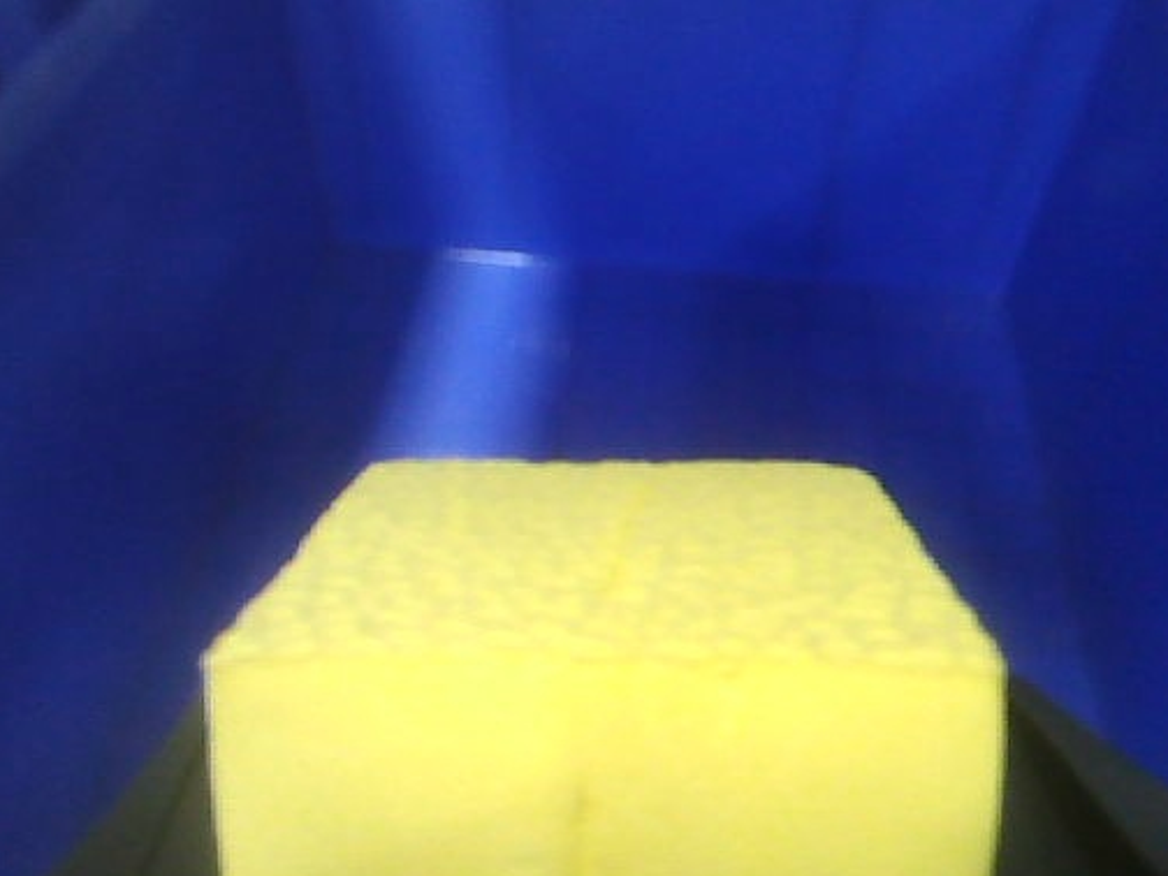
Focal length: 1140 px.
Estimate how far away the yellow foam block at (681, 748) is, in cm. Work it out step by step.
Actual size ≈ 5.6 cm
Opposite edges: (207, 748), (1004, 748)
Size in pixels = 1004 − 207 = 797 px
Depth = focal length × actual size ÷ size in pixels = 1140 × 5.6 ÷ 797 = 8.0 cm
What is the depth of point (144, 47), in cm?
35.8
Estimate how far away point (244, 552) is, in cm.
41.2
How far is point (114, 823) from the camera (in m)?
0.089
